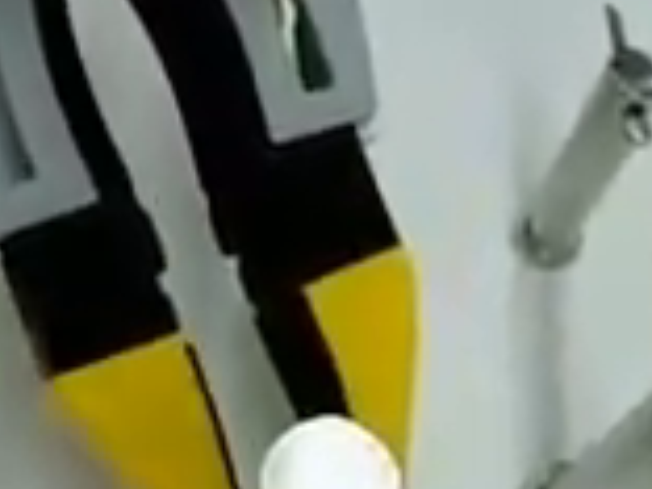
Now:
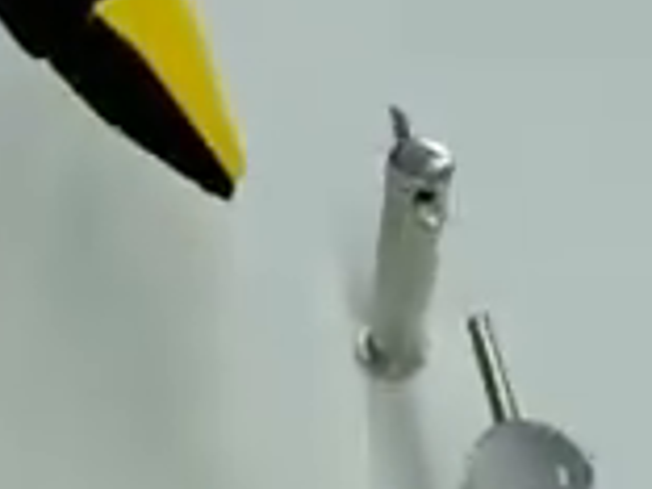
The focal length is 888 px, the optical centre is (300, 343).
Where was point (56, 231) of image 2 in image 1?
hidden
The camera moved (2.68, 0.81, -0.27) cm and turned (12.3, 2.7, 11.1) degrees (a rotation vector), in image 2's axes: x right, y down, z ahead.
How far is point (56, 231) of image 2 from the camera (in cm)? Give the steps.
In image 1: hidden, so can't triangulate
Depth by eye ≈ 24.8 cm
